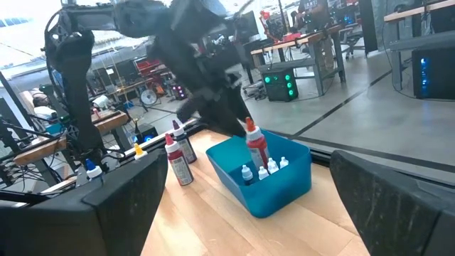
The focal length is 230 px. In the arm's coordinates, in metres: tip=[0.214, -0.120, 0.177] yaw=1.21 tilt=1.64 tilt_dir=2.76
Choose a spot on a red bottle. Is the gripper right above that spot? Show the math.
Red bottle: at (257, 143)
Going straight down, the gripper lands: below the image
Gap right in the image ≈ 0.010 m
Gap up in the image ≈ 0.258 m
Image right, in the arm's axes = (cos(yaw), sin(yaw)) = (cos(1.21), sin(1.21)) = (0.353, 0.936)
Image up, in the arm's axes = (-sin(yaw), cos(yaw)) = (-0.936, 0.353)
Move = gap right * image right + gap up * image up = 0.010 * (0.353, 0.936) + 0.258 * (-0.936, 0.353) = (-0.238, 0.100) m
Goal = tip + move = (0.214, -0.120) + (-0.238, 0.100) = (-0.024, -0.020) m
Length of the move = sqrt((-0.238)^2 + 0.100^2) = 0.258 m
Lined up (within 0.02 m)? 0.258 >= 0.02, so no
